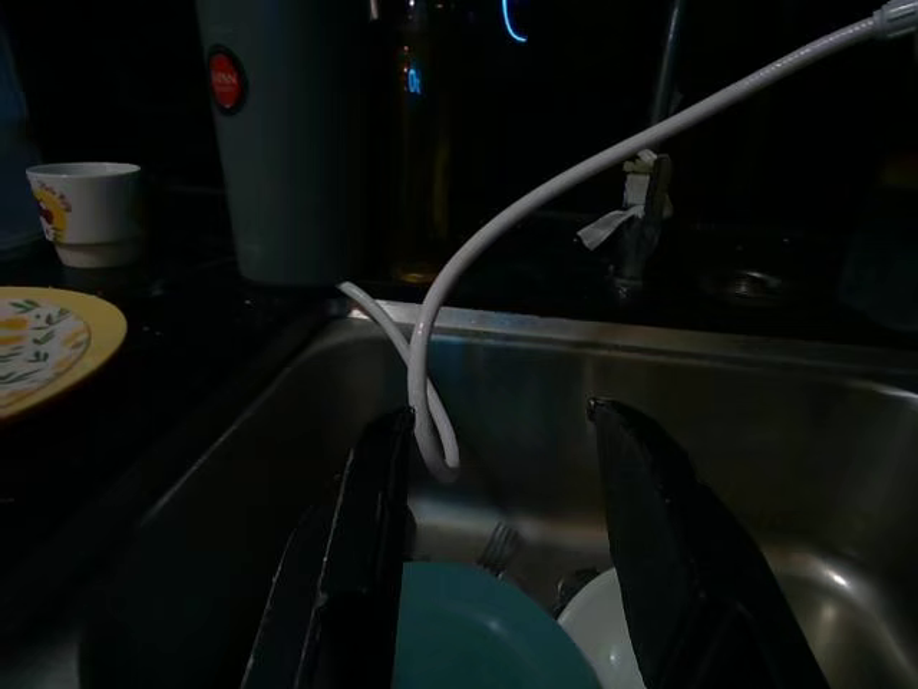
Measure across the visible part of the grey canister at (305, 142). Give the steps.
Physical span ≈ 10.8 cm
Opposite edges: (218, 142), (362, 142)
Span in pixels = 362 - 218 = 144 px
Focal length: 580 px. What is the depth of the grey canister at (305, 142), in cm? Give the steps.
Depth = focal length * physical span / span in pixels = 580 * 10.8 / 144 = 43.5 cm
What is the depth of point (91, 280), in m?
0.474
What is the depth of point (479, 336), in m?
0.477
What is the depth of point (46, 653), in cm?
20.6
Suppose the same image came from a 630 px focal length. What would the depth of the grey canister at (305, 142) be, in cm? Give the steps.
Depth = focal length * physical span / span in pixels = 630 * 10.8 / 144 = 47.2 cm
